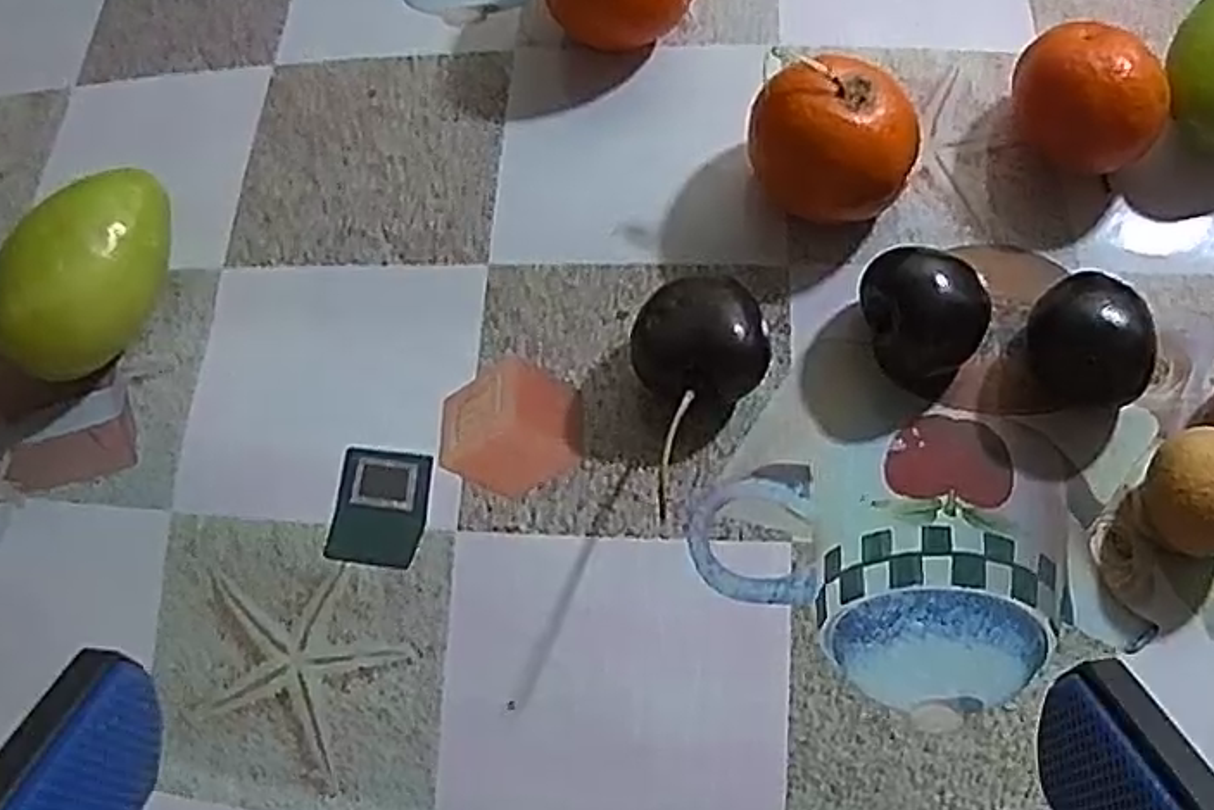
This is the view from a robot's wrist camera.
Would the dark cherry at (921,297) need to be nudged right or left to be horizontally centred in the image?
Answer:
left
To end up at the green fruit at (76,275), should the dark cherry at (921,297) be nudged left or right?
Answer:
left
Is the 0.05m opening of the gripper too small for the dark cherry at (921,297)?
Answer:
nope
